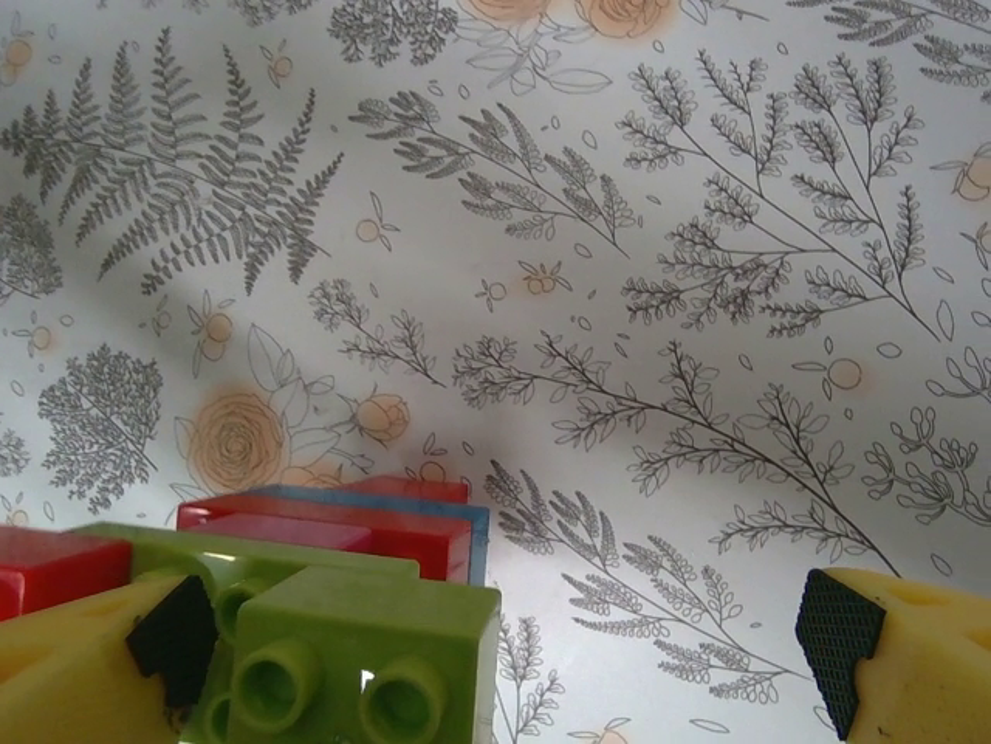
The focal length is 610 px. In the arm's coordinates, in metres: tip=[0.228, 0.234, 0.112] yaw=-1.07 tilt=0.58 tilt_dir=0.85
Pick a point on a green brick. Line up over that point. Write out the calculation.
Green brick: pixel (349, 657)
Where the gripper would land: (507, 602)
Gap right in the image ≈ -0.016 m
Gap up in the image ≈ -0.002 m
Image right, in the arm's axes = (cos(yaw), sin(yaw)) = (cos(-1.07), sin(-1.07)) = (0.480, -0.877)
Image up, in the arm's axes = (-sin(yaw), cos(yaw)) = (0.877, 0.480)
Move = gap right · image right + gap up · image up = -0.016 · (0.480, -0.877) + (-0.002) · (0.877, 0.480) = (-0.009, 0.013) m
Target = tip + move = (0.228, 0.234) + (-0.009, 0.013) = (0.219, 0.247) m
Length of the move = √((-0.009)² + 0.013²) = 0.016 m
Lined up before the move (within 0.02 m)? 0.016 < 0.02, so yes
